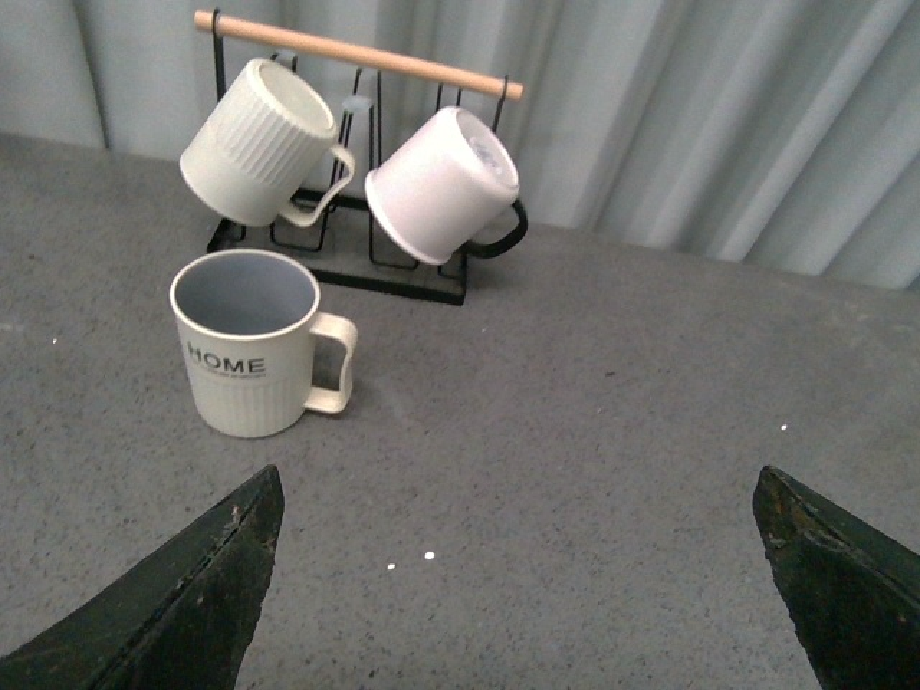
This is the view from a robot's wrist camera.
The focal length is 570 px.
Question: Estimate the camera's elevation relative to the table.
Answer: approximately 31.7 centimeters

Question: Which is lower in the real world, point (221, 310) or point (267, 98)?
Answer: point (221, 310)

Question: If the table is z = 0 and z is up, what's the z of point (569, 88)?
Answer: approximately 14.3 centimeters

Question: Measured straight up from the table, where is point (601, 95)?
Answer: approximately 14.9 centimeters

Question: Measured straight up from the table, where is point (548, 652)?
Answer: approximately 0.0 centimeters

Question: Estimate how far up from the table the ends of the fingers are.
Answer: approximately 23.5 centimeters

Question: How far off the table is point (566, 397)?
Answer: approximately 0.0 centimeters

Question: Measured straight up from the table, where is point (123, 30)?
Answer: approximately 11.6 centimeters

